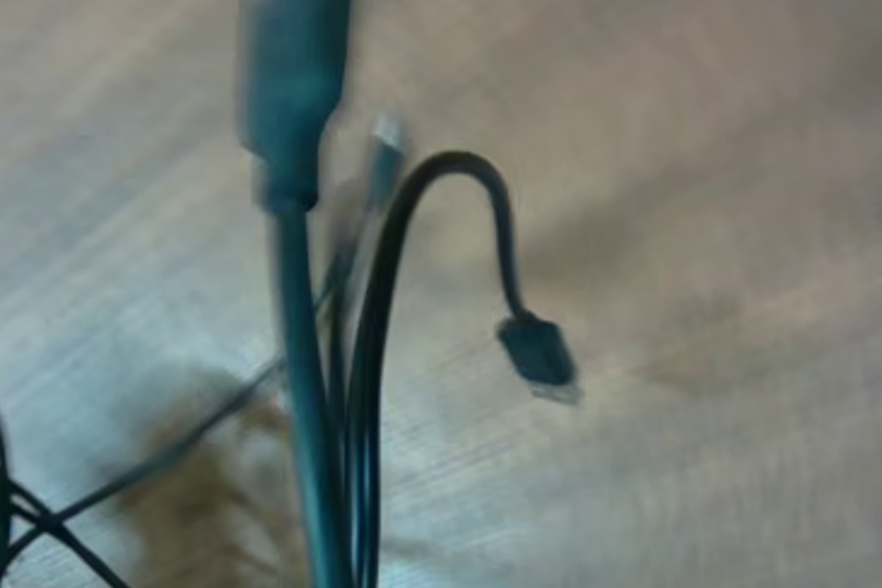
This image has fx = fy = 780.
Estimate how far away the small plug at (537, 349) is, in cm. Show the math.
True size ≈ 2.9 cm
Endpoints: (521, 316), (564, 402)
Size in pixels = √((564 − 521)² + (402 − 316)²) = 96 px
Depth = focal length × true size ÷ size in pixels = 780 × 2.9 ÷ 96 = 23.6 cm
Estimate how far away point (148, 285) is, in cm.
30.4
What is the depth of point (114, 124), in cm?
31.9
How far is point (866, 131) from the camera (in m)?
0.195
